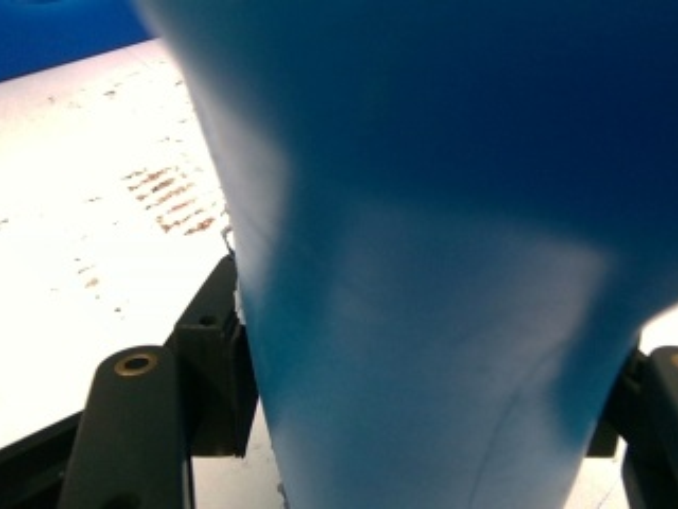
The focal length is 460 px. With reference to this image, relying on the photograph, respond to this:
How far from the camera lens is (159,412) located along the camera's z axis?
0.061m

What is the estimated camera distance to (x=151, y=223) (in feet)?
0.759

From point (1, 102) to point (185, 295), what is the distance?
261 millimetres

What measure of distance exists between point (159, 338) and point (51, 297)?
58 mm

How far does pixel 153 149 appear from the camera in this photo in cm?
28.1

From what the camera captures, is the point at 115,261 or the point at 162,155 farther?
the point at 162,155

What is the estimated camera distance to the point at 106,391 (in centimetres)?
6.4

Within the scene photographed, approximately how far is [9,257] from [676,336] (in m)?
0.291

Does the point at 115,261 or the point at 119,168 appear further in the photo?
the point at 119,168

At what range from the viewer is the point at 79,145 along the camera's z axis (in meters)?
0.287

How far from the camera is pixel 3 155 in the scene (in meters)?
0.282

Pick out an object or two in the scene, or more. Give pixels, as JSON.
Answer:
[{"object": "bottle", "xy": [443, 264]}]

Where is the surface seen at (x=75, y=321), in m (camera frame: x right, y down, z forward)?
(-0.108, 0.027, 0.189)

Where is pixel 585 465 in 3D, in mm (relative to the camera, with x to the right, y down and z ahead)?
(76, 65, 140)

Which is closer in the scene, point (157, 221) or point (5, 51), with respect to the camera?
point (157, 221)

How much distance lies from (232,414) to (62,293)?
0.158m

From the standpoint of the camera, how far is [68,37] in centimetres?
37.1

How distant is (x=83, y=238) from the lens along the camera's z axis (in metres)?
0.225
